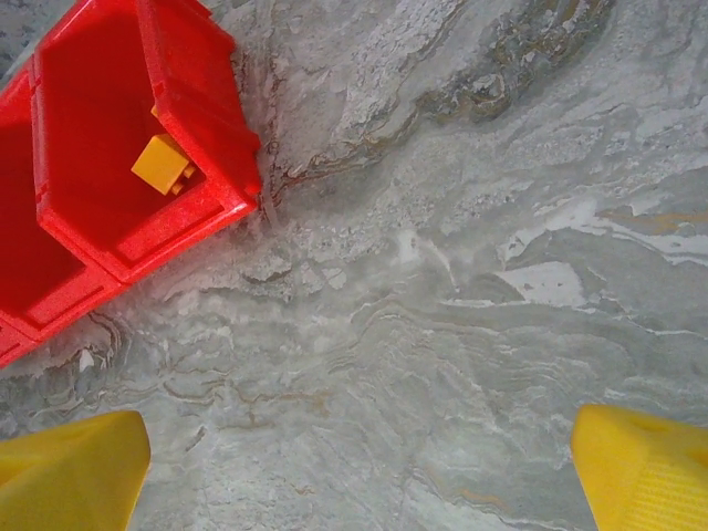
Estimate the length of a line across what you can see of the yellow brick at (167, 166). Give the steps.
Real size ~ 3.1 cm
Opposite edges: (144, 149), (182, 177)
Size in the image = sqrt((182 - 144)**2 + (177 - 149)**2) = 47 px
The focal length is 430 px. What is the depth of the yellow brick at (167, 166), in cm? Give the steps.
Distance = focal length * real size / size in the image = 430 * 3.1 / 47 = 28.4 cm
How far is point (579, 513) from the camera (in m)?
0.17
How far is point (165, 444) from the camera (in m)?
0.30
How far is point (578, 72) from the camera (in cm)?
19.5
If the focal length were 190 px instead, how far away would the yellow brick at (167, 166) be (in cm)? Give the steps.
Distance = focal length * real size / size in the image = 190 * 3.1 / 47 = 12.5 cm
